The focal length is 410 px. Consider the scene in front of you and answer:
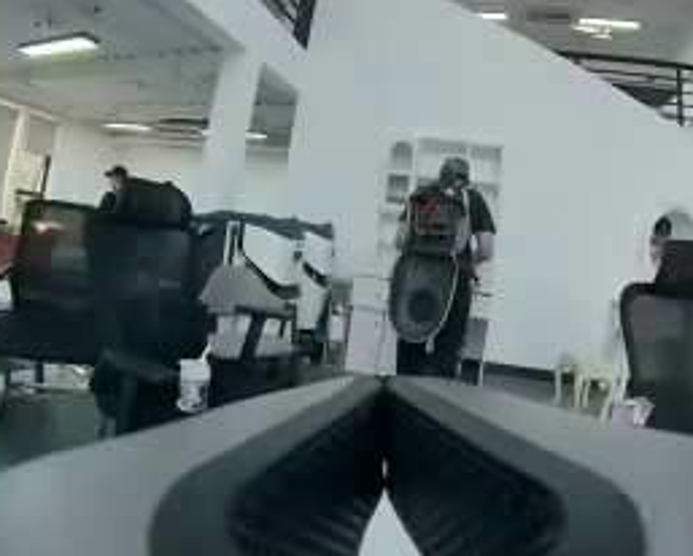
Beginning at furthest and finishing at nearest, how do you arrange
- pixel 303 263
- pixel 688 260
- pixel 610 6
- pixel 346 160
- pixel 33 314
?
pixel 610 6
pixel 346 160
pixel 303 263
pixel 33 314
pixel 688 260

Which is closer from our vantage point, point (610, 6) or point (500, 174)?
point (500, 174)

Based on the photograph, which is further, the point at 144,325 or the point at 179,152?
the point at 179,152

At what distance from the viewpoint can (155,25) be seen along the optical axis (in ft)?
9.666

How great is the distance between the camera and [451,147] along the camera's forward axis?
3148mm

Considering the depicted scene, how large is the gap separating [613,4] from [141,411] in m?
8.821

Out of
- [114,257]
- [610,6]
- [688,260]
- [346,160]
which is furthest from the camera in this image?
[610,6]

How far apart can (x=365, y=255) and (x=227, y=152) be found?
1.370 metres

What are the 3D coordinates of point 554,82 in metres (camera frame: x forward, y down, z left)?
(2.924, -1.626, -1.787)

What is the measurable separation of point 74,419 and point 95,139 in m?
5.987

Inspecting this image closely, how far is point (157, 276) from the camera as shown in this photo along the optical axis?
1.456 m

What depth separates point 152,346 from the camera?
1405 millimetres

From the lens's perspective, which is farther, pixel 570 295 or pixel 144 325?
pixel 570 295

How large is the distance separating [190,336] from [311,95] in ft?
9.277

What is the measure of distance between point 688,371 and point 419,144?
266.1cm

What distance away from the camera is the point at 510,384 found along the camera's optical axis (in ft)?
9.820

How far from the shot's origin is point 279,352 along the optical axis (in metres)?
2.000

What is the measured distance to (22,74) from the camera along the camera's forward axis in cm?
427.5

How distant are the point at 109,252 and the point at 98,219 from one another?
113mm

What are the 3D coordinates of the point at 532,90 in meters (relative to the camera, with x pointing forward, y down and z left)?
(2.968, -1.551, -1.586)

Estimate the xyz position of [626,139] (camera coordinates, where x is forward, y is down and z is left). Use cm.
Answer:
(282.5, -108.8, -238.2)

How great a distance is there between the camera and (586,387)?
2421mm

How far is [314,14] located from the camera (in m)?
3.567
